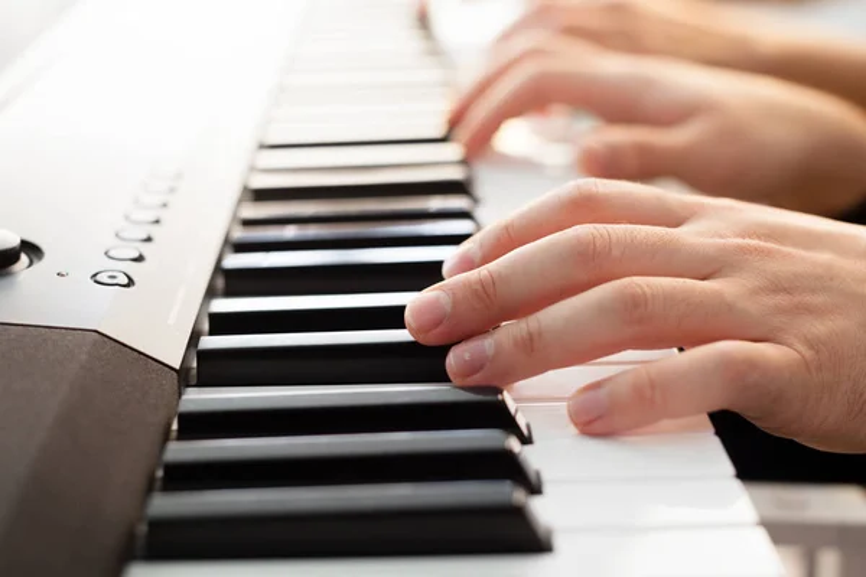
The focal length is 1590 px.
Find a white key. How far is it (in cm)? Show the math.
Pixel: (644, 505)
Edge pixels: (531, 505), (751, 502)
Apparent size = sqrt((751 - 531)**2 + (505 - 502)**2) = 220 px
Actual size ~ 5.1 cm
Distance = focal length * actual size / apparent size = 1590 * 5.1 / 220 = 36.9 cm
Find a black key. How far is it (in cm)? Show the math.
Pixel: (345, 521)
Edge pixels: (146, 527), (536, 518)
Apparent size = sqrt((536 - 146)**2 + (527 - 518)**2) = 390 px
Actual size ~ 8.7 cm
Distance = focal length * actual size / apparent size = 1590 * 8.7 / 390 = 35.5 cm
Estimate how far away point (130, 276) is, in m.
0.443
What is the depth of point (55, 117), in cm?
54.7
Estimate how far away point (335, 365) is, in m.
0.414
